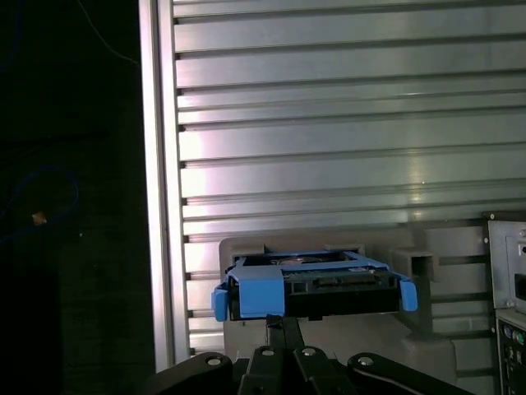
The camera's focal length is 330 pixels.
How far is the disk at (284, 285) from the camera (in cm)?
19.4
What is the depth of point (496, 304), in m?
0.334
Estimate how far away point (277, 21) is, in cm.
35.3
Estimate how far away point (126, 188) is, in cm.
115.5
